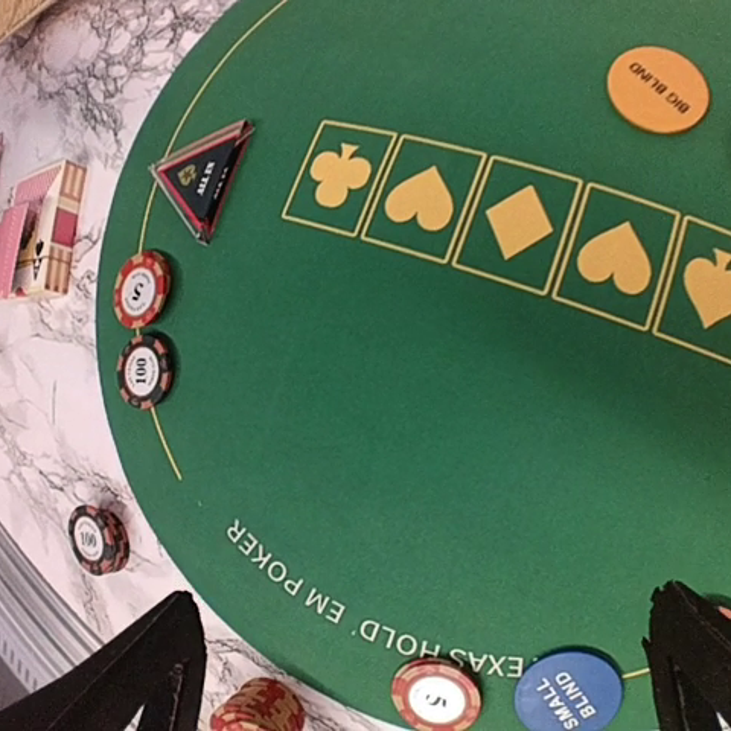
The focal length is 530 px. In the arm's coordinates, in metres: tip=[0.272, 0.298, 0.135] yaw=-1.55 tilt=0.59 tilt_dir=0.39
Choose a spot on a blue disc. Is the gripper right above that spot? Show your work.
Blue disc: pixel (568, 692)
Where the gripper would land: (496, 511)
Offset right in the image: about 0.034 m
Offset up in the image: about -0.086 m
Image right, in the arm's axes = (cos(yaw), sin(yaw)) = (cos(-1.55), sin(-1.55)) = (0.021, -1.000)
Image up, in the arm's axes = (-sin(yaw), cos(yaw)) = (1.000, 0.021)
Move = offset right * image right + offset up * image up = 0.034 * (0.021, -1.000) + (-0.086) * (1.000, 0.021) = (-0.085, -0.036) m
Target = tip + move = (0.272, 0.298) + (-0.085, -0.036) = (0.187, 0.262) m
Length of the move = sqrt((-0.085)^2 + (-0.036)^2) = 0.092 m
Lined up (within 0.02 m)? 0.092 >= 0.02, so no
